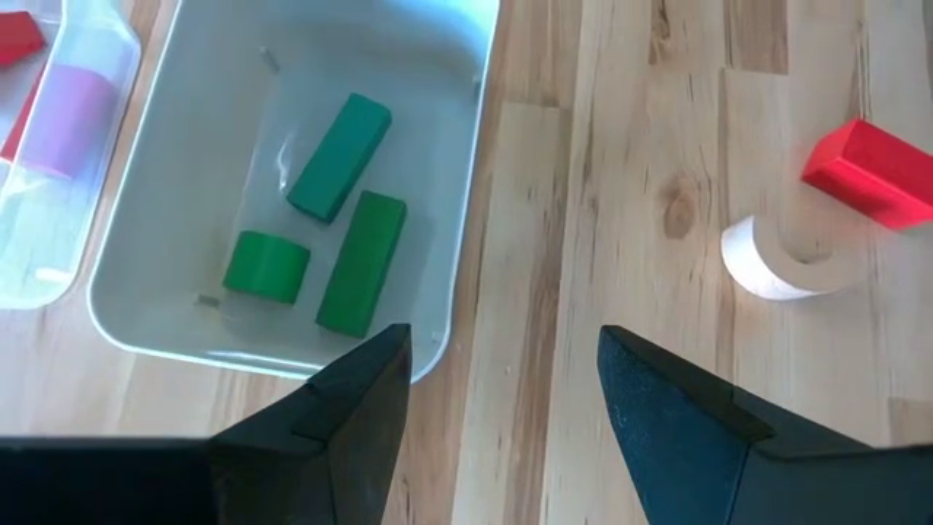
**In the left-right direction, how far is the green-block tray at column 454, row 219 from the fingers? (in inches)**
Approximately 0.8 inches to the left.

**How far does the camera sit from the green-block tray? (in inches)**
Close to 10.6 inches.

